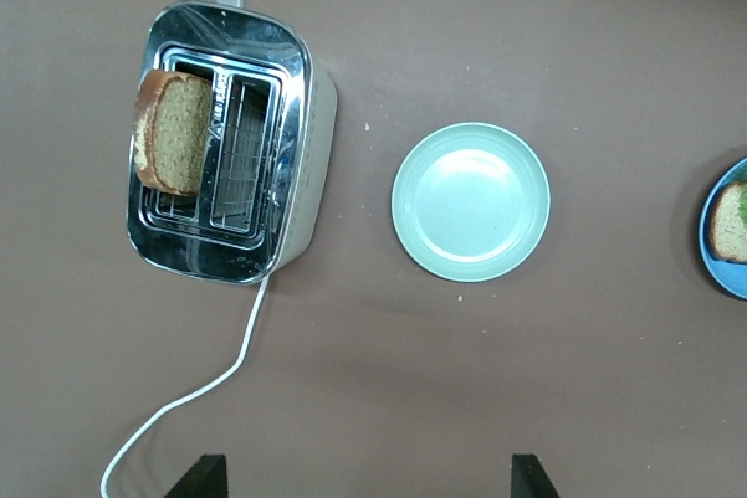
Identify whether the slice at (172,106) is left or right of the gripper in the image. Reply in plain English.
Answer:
From what I can see, left.
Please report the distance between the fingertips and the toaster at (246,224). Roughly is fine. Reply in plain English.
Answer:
The fingertips are 353 mm from the toaster at (246,224).
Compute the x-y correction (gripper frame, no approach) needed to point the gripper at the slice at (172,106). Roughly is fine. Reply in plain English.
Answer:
The alignment correction needed for the slice at (172,106) in the gripper frame is 184 mm to the left and 189 mm up.
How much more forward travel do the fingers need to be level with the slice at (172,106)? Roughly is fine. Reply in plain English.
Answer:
256 mm from the fingertips.
